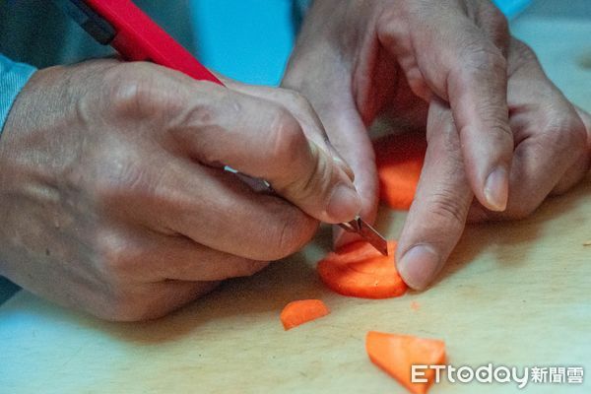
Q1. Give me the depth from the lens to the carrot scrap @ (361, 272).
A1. ~30 cm.

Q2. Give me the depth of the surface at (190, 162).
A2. ~28 cm.

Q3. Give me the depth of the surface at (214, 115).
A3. ~27 cm.

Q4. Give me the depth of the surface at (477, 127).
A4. ~31 cm.

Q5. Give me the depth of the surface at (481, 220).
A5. ~33 cm.

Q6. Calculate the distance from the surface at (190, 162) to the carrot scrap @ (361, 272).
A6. ~6 cm.

